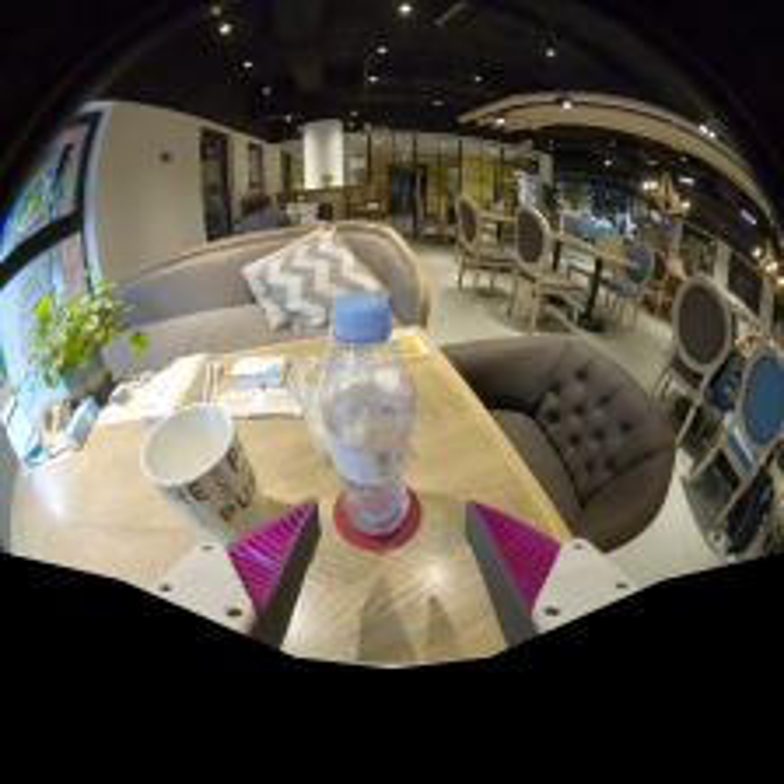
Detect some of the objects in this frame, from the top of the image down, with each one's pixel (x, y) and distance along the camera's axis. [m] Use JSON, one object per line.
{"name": "green potted plant", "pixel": [551, 197], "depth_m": 4.551}
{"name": "wooden dining chair", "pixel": [425, 222], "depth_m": 5.485}
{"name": "wooden dining chair", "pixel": [533, 250], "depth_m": 1.879}
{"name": "wooden dining chair", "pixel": [477, 253], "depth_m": 2.496}
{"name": "chevron pillow", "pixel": [306, 281], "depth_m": 1.096}
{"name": "gray sofa", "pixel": [201, 299], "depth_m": 1.234}
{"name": "chevron pillow", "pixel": [278, 320], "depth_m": 1.119}
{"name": "plastic bottle", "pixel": [369, 393], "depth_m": 0.170}
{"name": "brown tufted armchair", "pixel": [596, 442], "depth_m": 0.586}
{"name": "white paper cup", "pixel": [197, 460], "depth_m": 0.238}
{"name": "red round coaster", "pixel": [344, 526], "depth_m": 0.281}

